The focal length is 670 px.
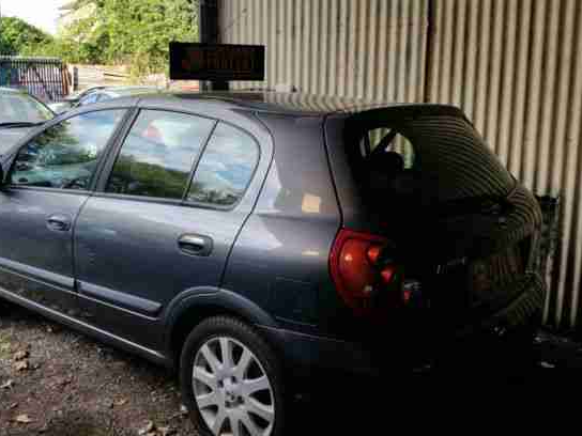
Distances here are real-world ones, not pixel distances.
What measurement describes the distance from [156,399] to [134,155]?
1446 mm

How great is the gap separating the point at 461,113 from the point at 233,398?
6.33 feet

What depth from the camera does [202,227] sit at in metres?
3.22

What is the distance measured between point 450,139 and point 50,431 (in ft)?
8.57

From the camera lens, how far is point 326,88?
6552 mm

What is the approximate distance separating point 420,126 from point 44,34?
136 ft

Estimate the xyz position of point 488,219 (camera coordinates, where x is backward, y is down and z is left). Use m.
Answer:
(-3.12, 0.01, -0.91)

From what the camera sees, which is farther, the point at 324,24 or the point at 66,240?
the point at 324,24

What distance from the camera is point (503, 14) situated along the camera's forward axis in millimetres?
5196

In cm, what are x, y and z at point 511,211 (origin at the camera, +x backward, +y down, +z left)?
(-332, -3, -108)

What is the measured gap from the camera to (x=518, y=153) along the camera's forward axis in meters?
5.20

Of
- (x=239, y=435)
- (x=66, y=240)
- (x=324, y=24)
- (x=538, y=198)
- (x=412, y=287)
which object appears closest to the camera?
(x=412, y=287)

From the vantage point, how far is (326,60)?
6.52 metres

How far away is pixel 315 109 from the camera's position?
3.22 metres

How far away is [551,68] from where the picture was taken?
4982 millimetres

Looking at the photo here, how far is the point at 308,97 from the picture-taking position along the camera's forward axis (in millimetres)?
3711

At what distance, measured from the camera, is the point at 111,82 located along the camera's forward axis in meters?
26.8

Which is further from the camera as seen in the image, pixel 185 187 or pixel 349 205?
pixel 185 187

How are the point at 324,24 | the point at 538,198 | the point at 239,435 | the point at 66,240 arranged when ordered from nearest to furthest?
the point at 239,435, the point at 66,240, the point at 538,198, the point at 324,24

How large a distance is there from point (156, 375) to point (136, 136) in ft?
5.06

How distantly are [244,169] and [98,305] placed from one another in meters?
1.30

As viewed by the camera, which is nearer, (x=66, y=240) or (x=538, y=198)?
(x=66, y=240)

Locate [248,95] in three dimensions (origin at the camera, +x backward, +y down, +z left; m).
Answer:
(-3.71, -0.68, 0.24)
